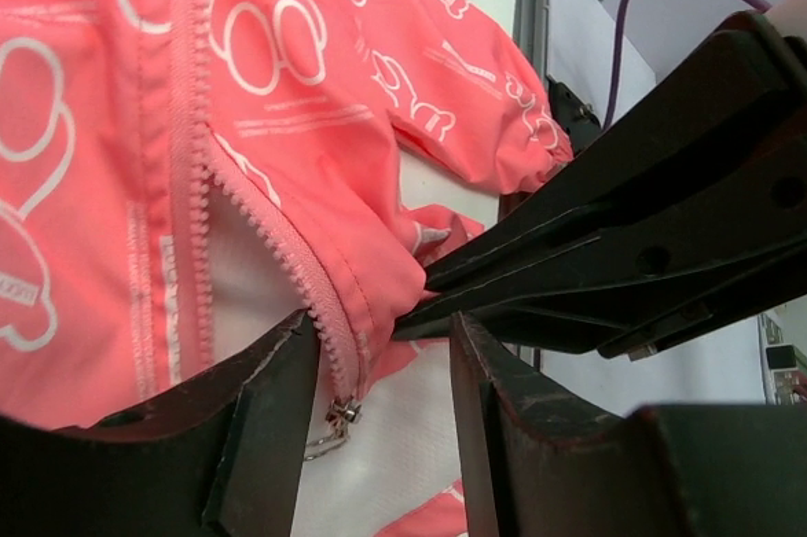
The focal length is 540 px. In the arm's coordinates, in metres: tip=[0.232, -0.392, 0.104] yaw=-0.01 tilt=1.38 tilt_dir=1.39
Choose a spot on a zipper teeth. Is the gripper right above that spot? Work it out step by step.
Zipper teeth: at (277, 246)
Going straight down, the gripper lands at: (366, 328)
Error right in the image ≈ -0.032 m
Error up in the image ≈ 0.015 m
Image right, in the arm's axes = (cos(yaw), sin(yaw)) = (cos(-0.01), sin(-0.01)) = (1.000, -0.010)
Image up, in the arm's axes = (-sin(yaw), cos(yaw)) = (0.010, 1.000)
Move = error right × image right + error up × image up = -0.032 × (1.000, -0.010) + 0.015 × (0.010, 1.000) = (-0.032, 0.015) m
Target = tip + move = (0.232, -0.392) + (-0.032, 0.015) = (0.200, -0.377) m
Length of the move = √((-0.032)² + 0.015²) = 0.035 m
Lined up (within 0.02 m)? 0.035 ≥ 0.02, so no
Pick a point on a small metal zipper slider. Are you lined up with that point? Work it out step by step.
Small metal zipper slider: at (344, 414)
Going straight down, the gripper lands at: (366, 328)
Error right in the image ≈ 0.022 m, ignoring height (the point only appears left of the landing spot because of the viewpoint)
Error up in the image ≈ -0.017 m
Image right, in the arm's axes = (cos(yaw), sin(yaw)) = (cos(-0.01), sin(-0.01)) = (1.000, -0.010)
Image up, in the arm's axes = (-sin(yaw), cos(yaw)) = (0.010, 1.000)
Move = error right × image right + error up × image up = 0.022 × (1.000, -0.010) + (-0.017) × (0.010, 1.000) = (0.022, -0.017) m
Target = tip + move = (0.232, -0.392) + (0.022, -0.017) = (0.254, -0.409) m
Length of the move = √(0.022² + (-0.017)²) = 0.028 m
Lined up (within 0.02 m)? 0.028 ≥ 0.02, so no
